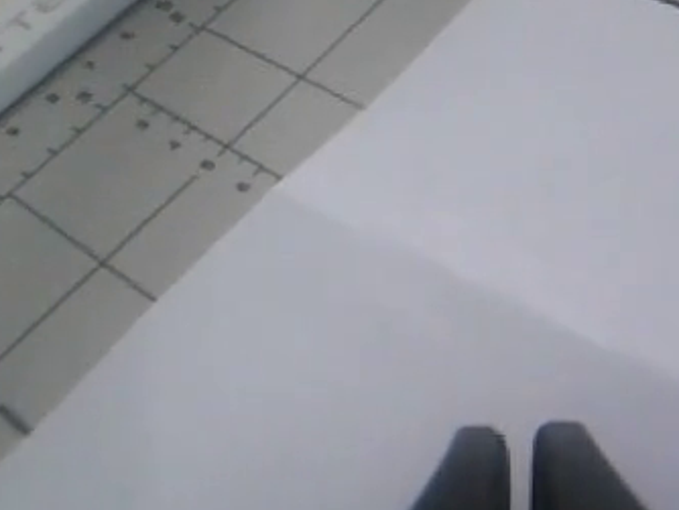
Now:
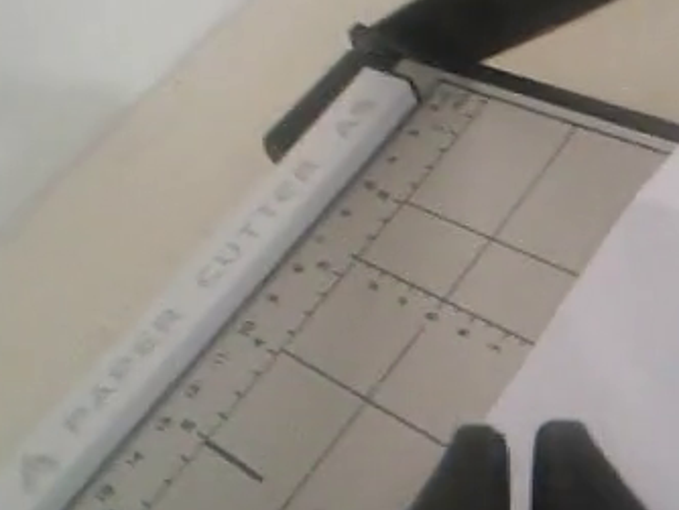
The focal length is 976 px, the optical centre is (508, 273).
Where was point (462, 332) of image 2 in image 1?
[241, 186]
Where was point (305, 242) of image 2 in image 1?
[69, 67]
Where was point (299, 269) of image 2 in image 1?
[54, 99]
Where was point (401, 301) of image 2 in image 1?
[173, 145]
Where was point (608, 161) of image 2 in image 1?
out of view
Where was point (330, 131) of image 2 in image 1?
out of view
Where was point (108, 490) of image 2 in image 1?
out of view
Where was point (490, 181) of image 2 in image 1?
[312, 11]
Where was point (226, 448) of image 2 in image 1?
out of view
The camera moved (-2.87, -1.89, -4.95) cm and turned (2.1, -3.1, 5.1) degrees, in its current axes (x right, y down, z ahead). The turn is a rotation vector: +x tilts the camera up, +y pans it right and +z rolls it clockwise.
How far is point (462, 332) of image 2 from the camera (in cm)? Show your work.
In image 1: (241, 186)
Lens distortion: small
Without the rotation = (241, 186) rotated by (-2.1, 3.1, -5.1) degrees = (292, 244)
Shift in x = 292 − 462 = -170 px
Pixels from centre = 292 − 508 = -216 px
Depth = (focal length × move right − pixels from centre × move ahead) ÷ shift = (976 × (-2.87) − (-216) × (-4.95)) ÷ (-170) = (-2801.12 − 1069.2) ÷ (-170) = -3870.32 ÷ (-170) = 22.8 cm
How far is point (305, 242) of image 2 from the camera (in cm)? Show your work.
In image 1: (69, 67)
Lens distortion: small
Without the rotation = (69, 67) rotated by (-2.1, 3.1, -5.1) degrees = (119, 145)
Shift in x = 119 − 305 = -186 px
Pixels from centre = 119 − 508 = -389 px
Depth = (focal length × move right − pixels from centre × move ahead) ÷ shift = (976 × (-2.87) − (-389) × (-4.95)) ÷ (-186) = (-2801.12 − 1925.55) ÷ (-186) = -4726.67 ÷ (-186) = 25.4 cm
